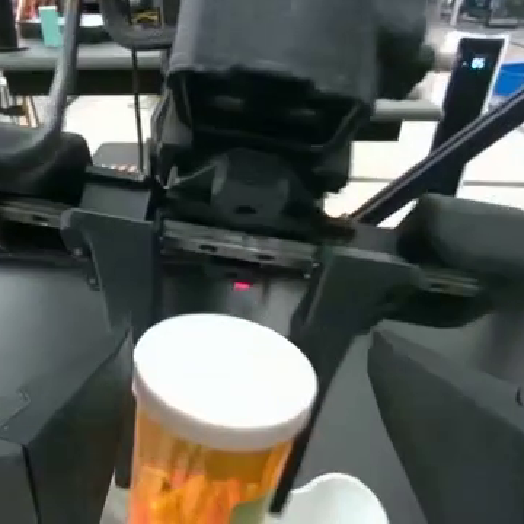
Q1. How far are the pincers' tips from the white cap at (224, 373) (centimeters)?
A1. About 0.9 centimeters.

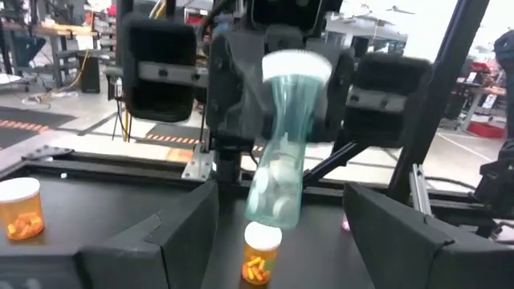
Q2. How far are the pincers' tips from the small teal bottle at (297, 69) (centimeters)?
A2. About 5.1 centimeters.

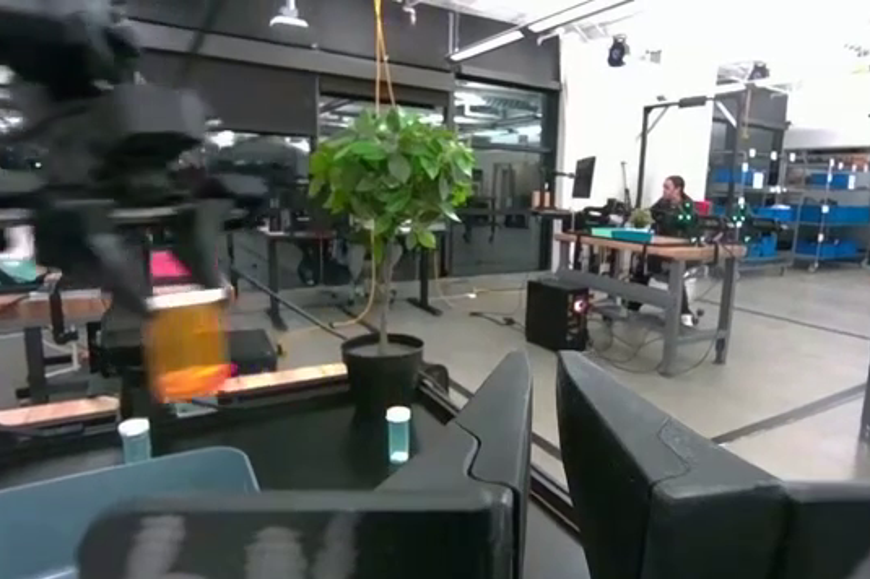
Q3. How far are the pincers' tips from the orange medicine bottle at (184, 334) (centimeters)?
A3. About 30.0 centimeters.

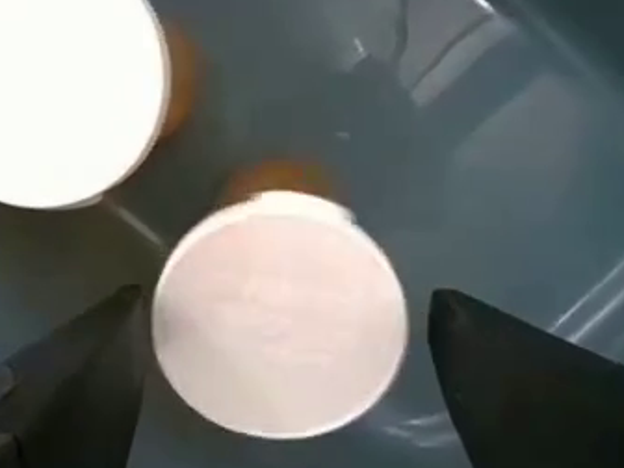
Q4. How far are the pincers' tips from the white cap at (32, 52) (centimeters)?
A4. About 6.4 centimeters.

